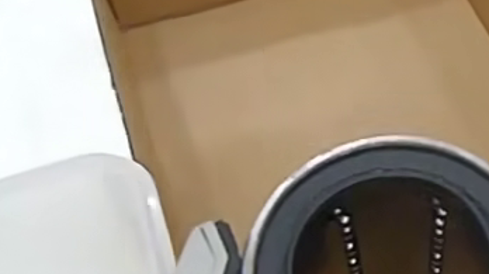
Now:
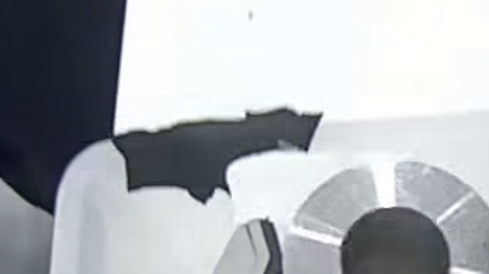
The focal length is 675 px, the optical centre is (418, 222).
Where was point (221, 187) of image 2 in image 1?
out of view
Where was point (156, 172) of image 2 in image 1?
out of view
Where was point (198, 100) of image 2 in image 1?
out of view
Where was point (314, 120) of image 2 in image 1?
out of view
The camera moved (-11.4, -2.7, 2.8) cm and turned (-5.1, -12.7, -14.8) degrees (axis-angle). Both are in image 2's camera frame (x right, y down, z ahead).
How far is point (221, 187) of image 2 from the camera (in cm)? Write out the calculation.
Match in image 1: out of view, so can't triangulate
Estimated depth ≈ 23.6 cm
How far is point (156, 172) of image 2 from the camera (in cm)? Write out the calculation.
Match in image 1: out of view, so can't triangulate
Estimated depth ≈ 22.6 cm
